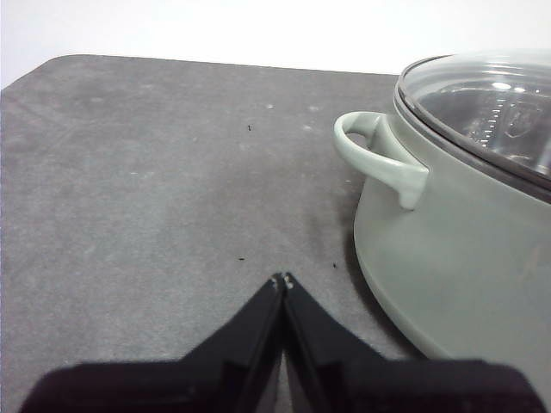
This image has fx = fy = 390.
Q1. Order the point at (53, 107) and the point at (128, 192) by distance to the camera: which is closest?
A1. The point at (128, 192)

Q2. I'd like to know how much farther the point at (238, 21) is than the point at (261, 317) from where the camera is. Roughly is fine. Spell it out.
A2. Five hundred ninety-eight millimetres

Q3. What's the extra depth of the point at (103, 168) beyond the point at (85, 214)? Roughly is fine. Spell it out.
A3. Sixty-two millimetres

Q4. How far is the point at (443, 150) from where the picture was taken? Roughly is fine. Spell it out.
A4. One hundred eighty-four millimetres

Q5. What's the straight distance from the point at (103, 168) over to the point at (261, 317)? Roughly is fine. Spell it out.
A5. Three hundred fifty-three millimetres

